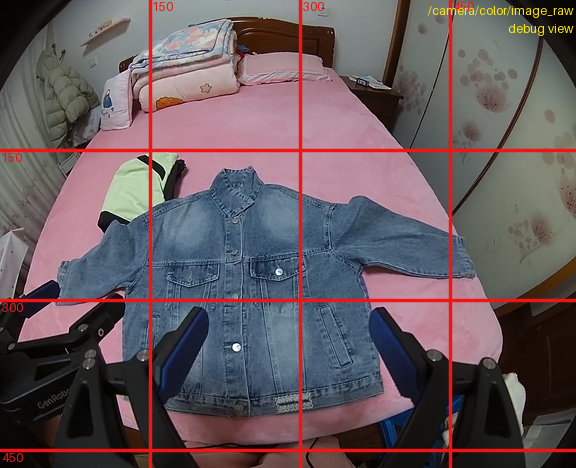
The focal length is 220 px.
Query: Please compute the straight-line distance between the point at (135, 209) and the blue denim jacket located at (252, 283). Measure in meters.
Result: 0.416
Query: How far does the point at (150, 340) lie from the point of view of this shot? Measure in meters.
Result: 0.370
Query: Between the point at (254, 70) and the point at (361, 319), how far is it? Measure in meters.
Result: 1.566
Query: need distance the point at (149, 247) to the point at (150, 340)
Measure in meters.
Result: 0.242
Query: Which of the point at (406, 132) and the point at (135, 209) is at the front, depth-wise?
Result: point at (135, 209)
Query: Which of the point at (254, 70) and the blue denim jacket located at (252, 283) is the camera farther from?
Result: point at (254, 70)
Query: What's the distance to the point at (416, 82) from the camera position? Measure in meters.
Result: 1.179
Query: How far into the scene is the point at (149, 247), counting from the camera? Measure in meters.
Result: 0.493
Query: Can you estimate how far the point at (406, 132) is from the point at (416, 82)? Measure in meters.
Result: 0.500
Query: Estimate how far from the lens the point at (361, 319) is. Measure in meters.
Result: 0.412
